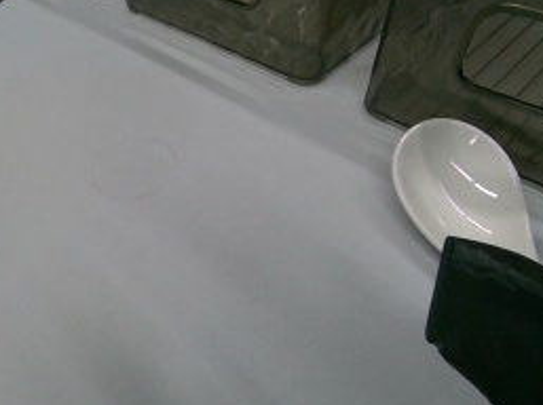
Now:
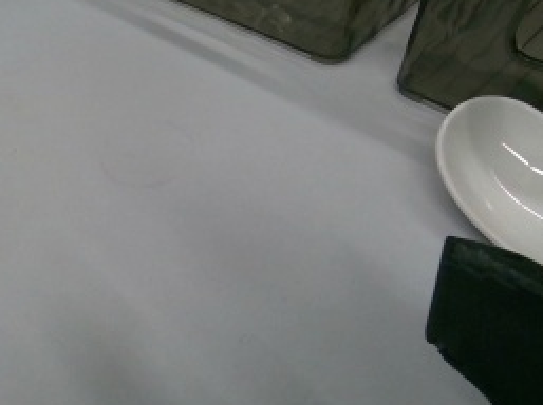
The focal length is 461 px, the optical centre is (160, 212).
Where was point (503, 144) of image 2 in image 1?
[452, 163]
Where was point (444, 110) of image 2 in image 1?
[405, 130]
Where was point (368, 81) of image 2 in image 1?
[339, 101]
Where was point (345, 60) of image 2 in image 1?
[318, 81]
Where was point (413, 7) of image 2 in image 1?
[378, 35]
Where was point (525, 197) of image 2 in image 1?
[471, 210]
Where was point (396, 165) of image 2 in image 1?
[360, 180]
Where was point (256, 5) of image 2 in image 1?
[237, 30]
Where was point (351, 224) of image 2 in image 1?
[316, 234]
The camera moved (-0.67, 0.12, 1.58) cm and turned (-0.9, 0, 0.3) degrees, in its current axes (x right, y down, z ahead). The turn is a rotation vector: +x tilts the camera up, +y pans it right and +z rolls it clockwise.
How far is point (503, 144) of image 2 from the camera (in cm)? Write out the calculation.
Match in image 1: (452, 163)
Lens distortion: small
Without the rotation = (452, 163) rotated by (0.9, 0, -0.3) degrees = (452, 154)
Shift in x = 452 − 503 = -51 px
Pixels from centre = 452 − 160 = 292 px
Depth = (focal length × move right − pixels from centre × move ahead) ÷ shift = (461 × (-0.67) − 292 × 1.58) ÷ (-51) = (-308.87 − 461.36) ÷ (-51) = -770.23 ÷ (-51) = 15.1 cm
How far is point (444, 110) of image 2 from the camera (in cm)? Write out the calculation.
Match in image 1: (405, 130)
Lens distortion: small
Without the rotation = (405, 130) rotated by (0.9, 0, -0.3) degrees = (405, 121)
Shift in x = 405 − 444 = -39 px
Pixels from centre = 405 − 160 = 245 px
Depth = (focal length × move right − pixels from centre × move ahead) ÷ shift = (461 × (-0.67) − 245 × 1.58) ÷ (-39) = (-308.87 − 387.1) ÷ (-39) = -695.97 ÷ (-39) = 17.8 cm
